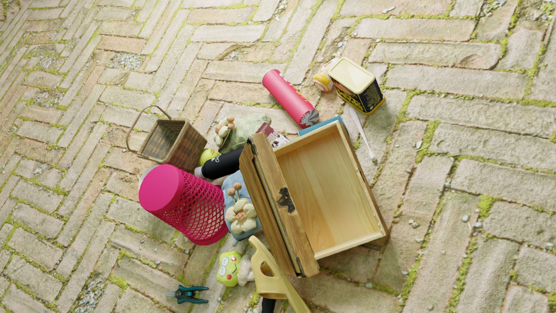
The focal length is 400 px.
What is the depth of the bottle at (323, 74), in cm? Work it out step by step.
Opposite edges: (335, 57), (325, 92)
Physical size parallel to the image plane ≈ 10.4 cm
Size in the image = √((335 - 325)² + (92 - 57)²) = 36 px
Distance from the camera = focal length · physical size / size in the image = 400 · 10.4 / 36 = 115.6 cm
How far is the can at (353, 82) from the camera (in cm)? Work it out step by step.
Opposite edges: (330, 67), (382, 104)
Physical size parallel to the image plane ≈ 16.9 cm
Size in the image = √((382 - 330)² + (104 - 67)²) = 64 px
Distance from the camera = focal length · physical size / size in the image = 400 · 16.9 / 64 = 105.6 cm
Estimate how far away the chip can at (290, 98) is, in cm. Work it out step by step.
Opposite edges: (266, 72), (314, 124)
Physical size parallel to the image plane ≈ 20.9 cm
Size in the image = √((314 - 266)² + (124 - 72)²) = 71 px
Distance from the camera = focal length · physical size / size in the image = 400 · 20.9 / 71 = 117.7 cm
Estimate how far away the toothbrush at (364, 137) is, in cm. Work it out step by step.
Opposite edges: (350, 107), (375, 162)
Physical size parallel to the image plane ≈ 16.1 cm
Size in the image = √((375 - 350)² + (162 - 107)²) = 60 px
Distance from the camera = focal length · physical size / size in the image = 400 · 16.1 / 60 = 107.3 cm
